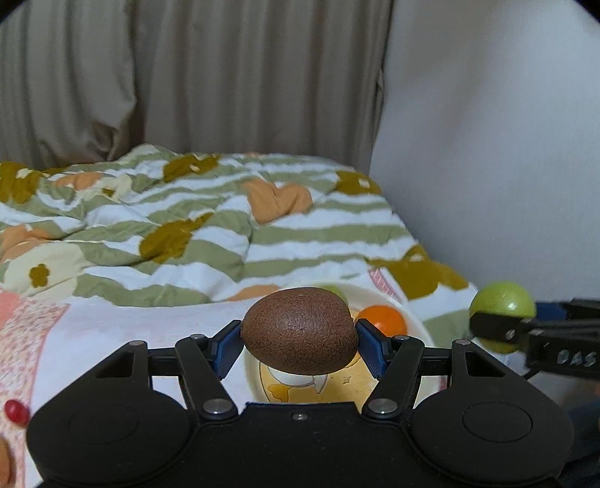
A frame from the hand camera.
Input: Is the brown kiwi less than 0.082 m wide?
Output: Yes
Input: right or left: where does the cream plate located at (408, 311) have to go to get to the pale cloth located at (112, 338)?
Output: Left
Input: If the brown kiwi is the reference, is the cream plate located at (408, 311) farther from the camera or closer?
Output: Farther
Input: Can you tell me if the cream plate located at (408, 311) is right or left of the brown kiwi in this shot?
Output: Right
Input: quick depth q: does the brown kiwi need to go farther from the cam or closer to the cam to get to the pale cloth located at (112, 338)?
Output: Farther
